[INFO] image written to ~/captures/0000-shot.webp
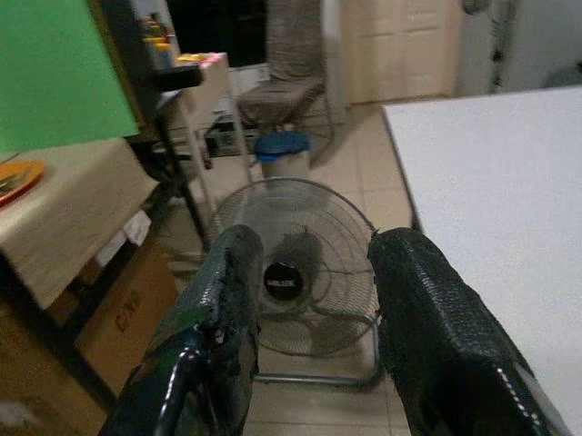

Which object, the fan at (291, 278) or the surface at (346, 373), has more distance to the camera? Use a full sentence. Checking the fan at (291, 278) against the surface at (346, 373), the farther from the camera turns out to be the surface at (346, 373).
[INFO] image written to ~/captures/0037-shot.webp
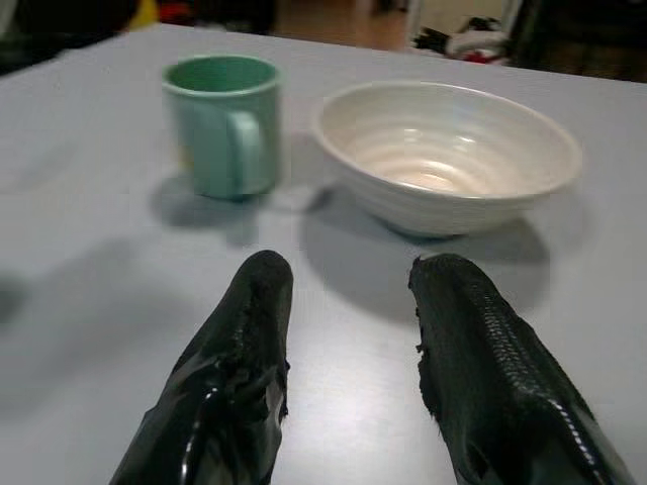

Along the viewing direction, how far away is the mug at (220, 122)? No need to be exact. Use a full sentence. The distance from the camera to the mug at (220, 122) is 0.25 m.
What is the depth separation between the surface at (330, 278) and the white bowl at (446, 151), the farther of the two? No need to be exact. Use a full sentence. The extra depth of the white bowl at (446, 151) over the surface at (330, 278) is 0.07 m.
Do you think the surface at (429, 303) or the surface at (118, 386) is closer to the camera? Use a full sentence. Between the surface at (429, 303) and the surface at (118, 386), the one more in the foreground is the surface at (429, 303).
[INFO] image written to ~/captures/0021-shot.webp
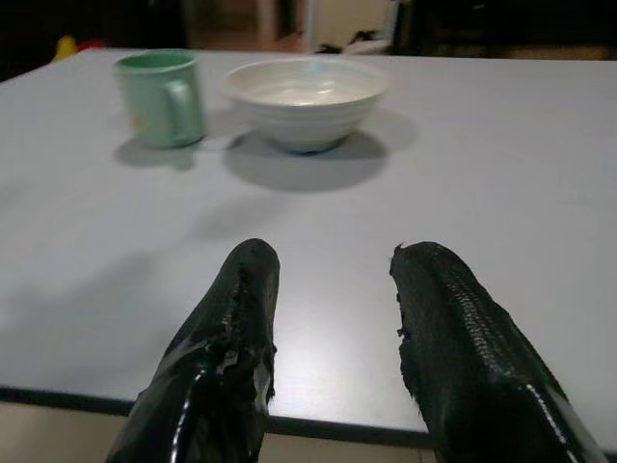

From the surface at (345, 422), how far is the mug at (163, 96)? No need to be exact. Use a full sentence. The 3D distance between the surface at (345, 422) and the mug at (163, 96) comes to 0.32 m.
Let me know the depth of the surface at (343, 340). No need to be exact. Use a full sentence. Relative to the camera, the surface at (343, 340) sits at a depth of 0.21 m.
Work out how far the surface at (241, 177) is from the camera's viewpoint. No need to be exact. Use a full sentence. From where the picture was taken, the surface at (241, 177) is about 0.36 m away.
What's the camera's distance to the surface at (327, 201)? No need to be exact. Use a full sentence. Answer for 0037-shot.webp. From where the picture was taken, the surface at (327, 201) is about 0.30 m away.
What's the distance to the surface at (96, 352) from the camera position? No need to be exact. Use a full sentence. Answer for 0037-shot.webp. From where the picture was taken, the surface at (96, 352) is about 0.20 m away.
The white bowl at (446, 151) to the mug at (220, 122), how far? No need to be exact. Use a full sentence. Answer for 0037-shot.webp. The estimated distance from the mug at (220, 122) to the white bowl at (446, 151) is 0.17 m.
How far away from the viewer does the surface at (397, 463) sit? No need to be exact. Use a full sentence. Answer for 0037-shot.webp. The camera is separated from the surface at (397, 463) by 0.17 m.
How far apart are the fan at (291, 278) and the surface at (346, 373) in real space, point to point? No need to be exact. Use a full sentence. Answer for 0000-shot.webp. The estimated distance from the surface at (346, 373) to the fan at (291, 278) is 0.32 m.
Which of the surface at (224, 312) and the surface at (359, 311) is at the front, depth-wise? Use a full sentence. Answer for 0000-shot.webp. Checking the surface at (224, 312) against the surface at (359, 311), the one with less depth is the surface at (224, 312).
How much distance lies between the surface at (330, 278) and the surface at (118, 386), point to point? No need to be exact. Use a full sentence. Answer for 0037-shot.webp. The actual distance between the surface at (330, 278) and the surface at (118, 386) is close to 0.12 m.
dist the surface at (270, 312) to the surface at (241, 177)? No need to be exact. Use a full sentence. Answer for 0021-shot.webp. Taking depth into account, the surface at (270, 312) and the surface at (241, 177) are 0.28 m apart.
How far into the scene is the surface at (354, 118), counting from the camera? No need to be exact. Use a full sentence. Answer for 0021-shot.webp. The photo places the surface at (354, 118) at a depth of 0.35 m.
